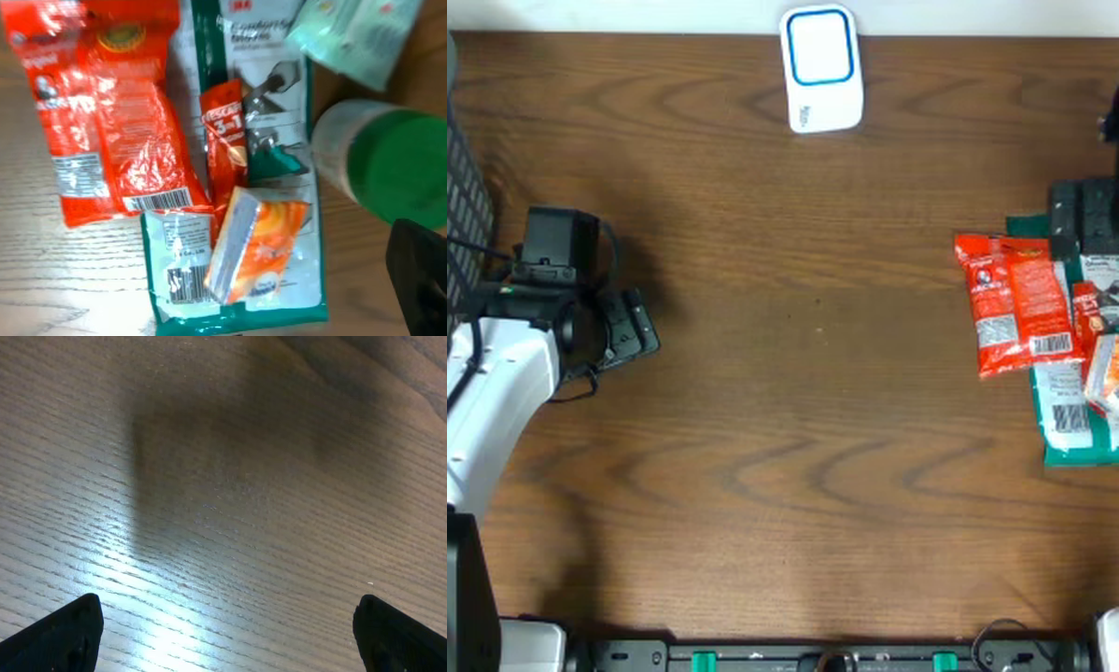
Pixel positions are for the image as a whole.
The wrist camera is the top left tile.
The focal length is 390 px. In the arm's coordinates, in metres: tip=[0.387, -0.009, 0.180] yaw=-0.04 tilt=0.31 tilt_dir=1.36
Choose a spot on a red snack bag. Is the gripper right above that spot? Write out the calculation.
Red snack bag: at (107, 103)
Where the gripper would land: (169, 146)
Gap right in the picture ≈ -0.038 m
Gap up in the picture ≈ 0.026 m
Picture right, in the arm's axes = (cos(yaw), sin(yaw)) = (cos(-0.04), sin(-0.04)) = (0.999, -0.040)
Picture up, in the arm's axes = (-sin(yaw), cos(yaw)) = (0.040, 0.999)
Move = gap right * picture right + gap up * picture up = -0.038 * (0.999, -0.040) + 0.026 * (0.040, 0.999) = (-0.037, 0.027) m
Goal = tip + move = (0.387, -0.009) + (-0.037, 0.027) = (0.350, 0.018) m
Distance to move = sqrt((-0.037)^2 + 0.027^2) = 0.046 m
Lined up (within 0.02 m)? 0.046 >= 0.02, so no
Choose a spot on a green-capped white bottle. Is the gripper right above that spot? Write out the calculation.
Green-capped white bottle: at (407, 163)
Where the gripper would land: (169, 146)
Gap right in the picture ≈ 0.129 m
Gap up in the picture ≈ -0.003 m
Picture right, in the arm's axes = (cos(yaw), sin(yaw)) = (cos(-0.04), sin(-0.04)) = (0.999, -0.040)
Picture up, in the arm's axes = (-sin(yaw), cos(yaw)) = (0.040, 0.999)
Move = gap right * picture right + gap up * picture up = 0.129 * (0.999, -0.040) + (-0.003) * (0.040, 0.999) = (0.129, -0.008) m
Goal = tip + move = (0.387, -0.009) + (0.129, -0.008) = (0.516, -0.017) m
Distance to move = sqrt(0.129^2 + (-0.008)^2) = 0.129 m
Lined up (within 0.02 m)? 0.129 >= 0.02, so no
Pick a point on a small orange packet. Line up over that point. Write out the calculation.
Small orange packet: at (257, 246)
Where the gripper would land: (169, 146)
Gap right in the picture ≈ 0.056 m
Gap up in the picture ≈ -0.063 m
Picture right, in the arm's axes = (cos(yaw), sin(yaw)) = (cos(-0.04), sin(-0.04)) = (0.999, -0.040)
Picture up, in the arm's axes = (-sin(yaw), cos(yaw)) = (0.040, 0.999)
Move = gap right * picture right + gap up * picture up = 0.056 * (0.999, -0.040) + (-0.063) * (0.040, 0.999) = (0.053, -0.065) m
Goal = tip + move = (0.387, -0.009) + (0.053, -0.065) = (0.440, -0.074) m
Distance to move = sqrt(0.053^2 + (-0.065)^2) = 0.084 m
Lined up before the move (within 0.02 m)? 0.084 >= 0.02, so no
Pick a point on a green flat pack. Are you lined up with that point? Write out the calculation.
Green flat pack: at (251, 37)
Where the gripper would land: (169, 146)
Gap right in the picture ≈ 0.055 m
Gap up in the picture ≈ 0.069 m
Picture right, in the arm's axes = (cos(yaw), sin(yaw)) = (cos(-0.04), sin(-0.04)) = (0.999, -0.040)
Picture up, in the arm's axes = (-sin(yaw), cos(yaw)) = (0.040, 0.999)
Move = gap right * picture right + gap up * picture up = 0.055 * (0.999, -0.040) + 0.069 * (0.040, 0.999) = (0.058, 0.067) m
Goal = tip + move = (0.387, -0.009) + (0.058, 0.067) = (0.445, 0.058) m
Distance to move = sqrt(0.058^2 + 0.067^2) = 0.089 m
Lined up (within 0.02 m)? 0.089 >= 0.02, so no
